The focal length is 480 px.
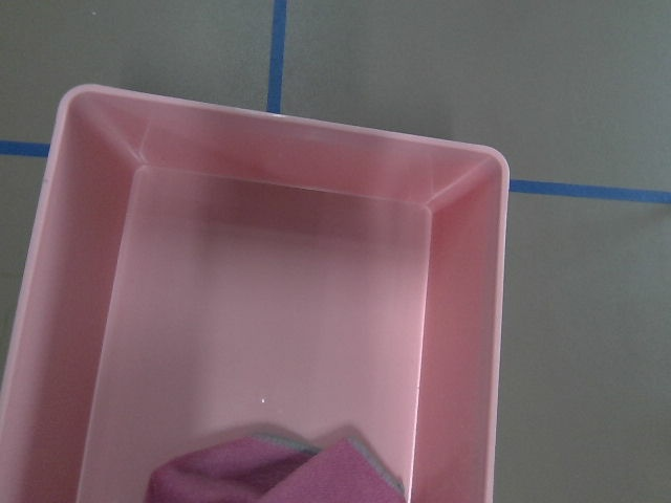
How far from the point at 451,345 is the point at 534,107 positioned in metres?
0.217

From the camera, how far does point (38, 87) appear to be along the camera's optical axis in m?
0.349

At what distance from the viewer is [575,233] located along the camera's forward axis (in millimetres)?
389

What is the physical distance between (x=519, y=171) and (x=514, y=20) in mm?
131

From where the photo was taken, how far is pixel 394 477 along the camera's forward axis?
1.130 feet

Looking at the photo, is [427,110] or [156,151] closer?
[156,151]

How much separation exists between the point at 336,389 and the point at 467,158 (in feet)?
0.598

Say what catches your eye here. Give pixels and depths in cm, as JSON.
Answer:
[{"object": "pink cloth", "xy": [275, 474], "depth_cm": 33.0}, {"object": "pink bin", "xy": [466, 272], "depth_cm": 30.7}]

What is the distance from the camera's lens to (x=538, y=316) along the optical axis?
1.232ft

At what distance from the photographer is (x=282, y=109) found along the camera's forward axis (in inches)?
14.58

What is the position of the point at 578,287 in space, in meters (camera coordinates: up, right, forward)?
(-0.030, 0.191, 0.383)

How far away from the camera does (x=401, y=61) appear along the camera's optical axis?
38.8 cm

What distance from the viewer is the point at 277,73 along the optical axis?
1.225ft

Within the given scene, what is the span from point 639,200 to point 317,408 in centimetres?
31.0

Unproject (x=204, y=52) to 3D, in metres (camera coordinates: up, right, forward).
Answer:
(0.150, -0.100, 0.368)

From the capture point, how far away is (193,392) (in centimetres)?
33.4

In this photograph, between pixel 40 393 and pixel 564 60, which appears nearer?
pixel 40 393

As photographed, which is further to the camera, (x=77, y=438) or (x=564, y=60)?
(x=564, y=60)
